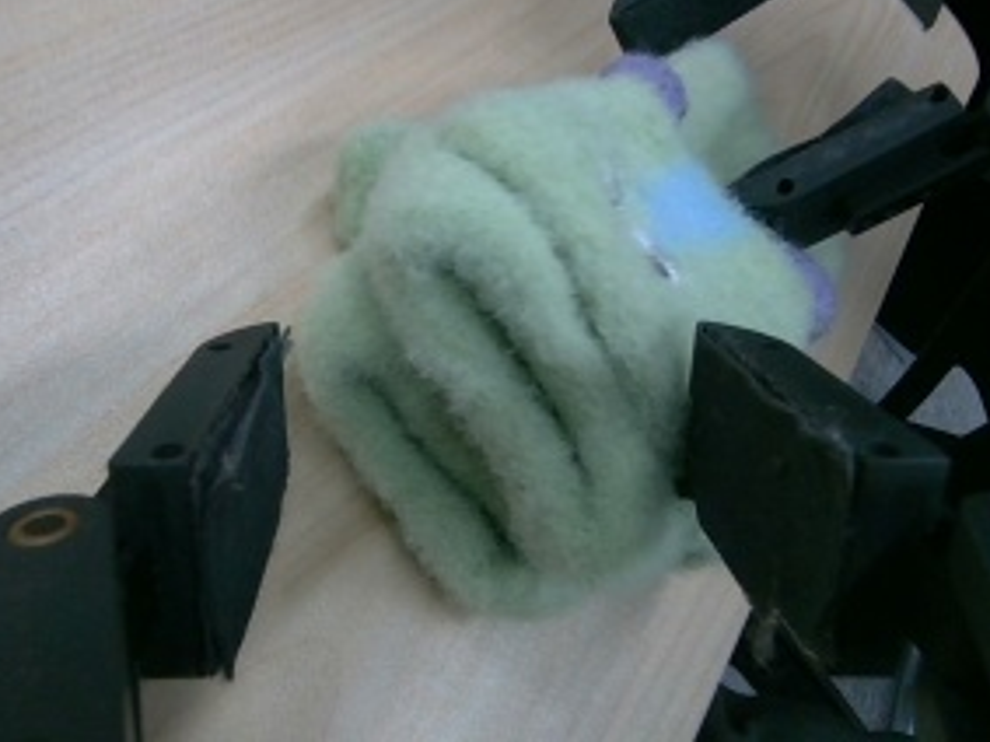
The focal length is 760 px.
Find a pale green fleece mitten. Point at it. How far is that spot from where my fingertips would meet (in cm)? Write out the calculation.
Where the fingertips would meet: at (491, 372), depth ≈ 11.4 cm
Pale green fleece mitten: at (547, 236), depth ≈ 10.1 cm
Forward = object depth − fingertip depth = 10.1 − 11.4 = -1.3 cm
Right of the fingertips ≈ 0.6 cm
Down from the fingertips ≈ -1.9 cm
Distance = √(forward² + right² + down²) = √((-1.3)² + 0.6² + (-1.9)²) = 2.4 cm
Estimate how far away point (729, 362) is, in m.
0.084
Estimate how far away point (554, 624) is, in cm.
13.1
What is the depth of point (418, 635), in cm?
11.9
